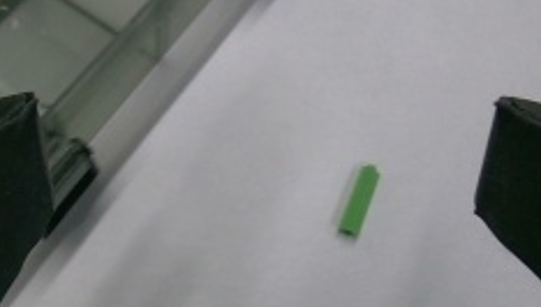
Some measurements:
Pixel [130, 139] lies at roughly 163 mm from the camera.
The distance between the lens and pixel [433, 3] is 207 mm.
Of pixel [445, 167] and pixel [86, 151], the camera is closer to pixel [86, 151].
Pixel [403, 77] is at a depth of 192 mm.
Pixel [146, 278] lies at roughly 149 mm from the camera.
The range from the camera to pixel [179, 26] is 167 mm.
